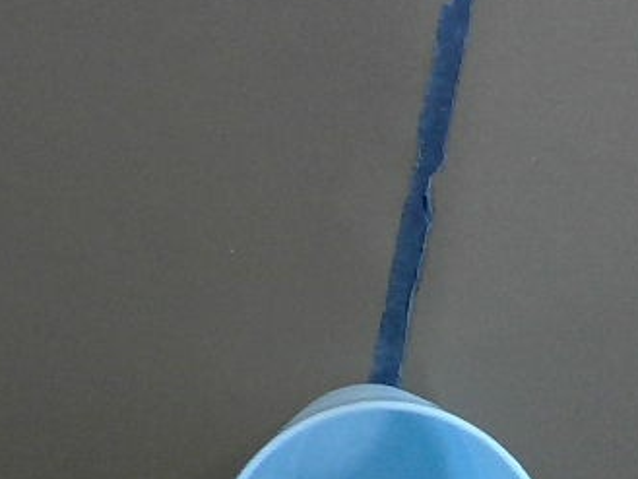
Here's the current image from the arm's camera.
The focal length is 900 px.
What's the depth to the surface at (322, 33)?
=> I'd estimate 11.0 in.
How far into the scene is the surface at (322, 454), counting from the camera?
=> I'd estimate 10.8 in.
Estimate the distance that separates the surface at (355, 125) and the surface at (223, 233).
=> Just about 2.1 in.
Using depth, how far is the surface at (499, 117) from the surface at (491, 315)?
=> My estimate is 2.4 in.
